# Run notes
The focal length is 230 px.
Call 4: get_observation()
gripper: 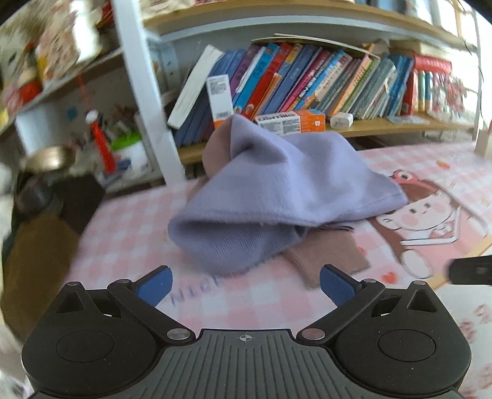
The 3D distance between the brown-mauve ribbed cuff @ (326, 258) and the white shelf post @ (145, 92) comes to 382 mm.
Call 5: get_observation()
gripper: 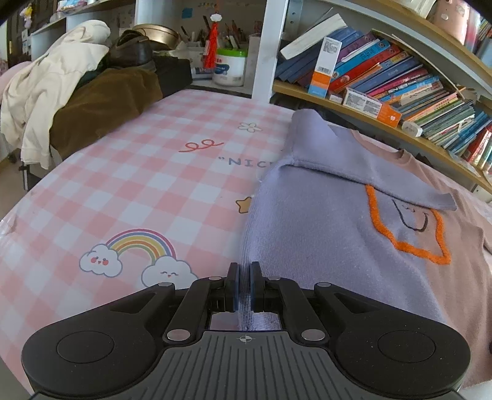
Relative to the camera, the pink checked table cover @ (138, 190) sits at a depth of 223 mm.
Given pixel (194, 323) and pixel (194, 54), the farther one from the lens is pixel (194, 54).
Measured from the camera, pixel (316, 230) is 204 mm away.
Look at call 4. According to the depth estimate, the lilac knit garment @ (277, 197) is 215 mm from the camera.
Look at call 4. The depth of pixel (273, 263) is 253 mm.
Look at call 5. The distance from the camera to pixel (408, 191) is 282 mm.
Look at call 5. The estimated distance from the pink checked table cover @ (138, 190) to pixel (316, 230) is 184 mm.
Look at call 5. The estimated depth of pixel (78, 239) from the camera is 169 mm.
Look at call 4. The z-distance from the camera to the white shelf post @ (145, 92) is 333 mm.
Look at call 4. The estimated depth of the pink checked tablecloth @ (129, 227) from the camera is 353 mm.
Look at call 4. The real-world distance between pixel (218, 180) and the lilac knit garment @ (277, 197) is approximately 67 mm.
